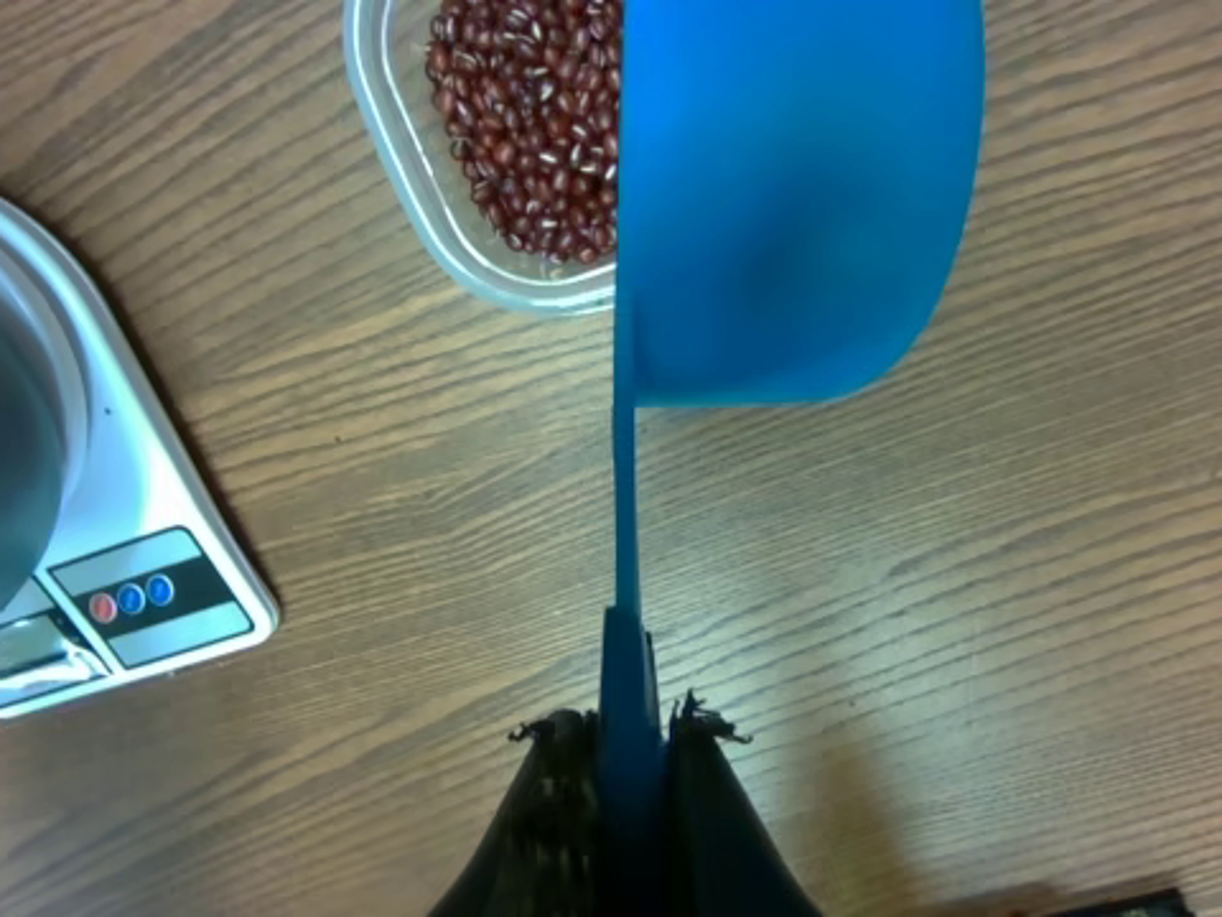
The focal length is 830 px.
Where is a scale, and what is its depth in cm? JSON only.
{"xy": [141, 602], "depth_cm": 34.2}
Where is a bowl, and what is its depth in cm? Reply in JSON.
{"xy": [533, 284], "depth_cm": 23.7}
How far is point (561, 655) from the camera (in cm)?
35.8
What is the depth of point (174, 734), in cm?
38.5
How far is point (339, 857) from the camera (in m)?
0.403
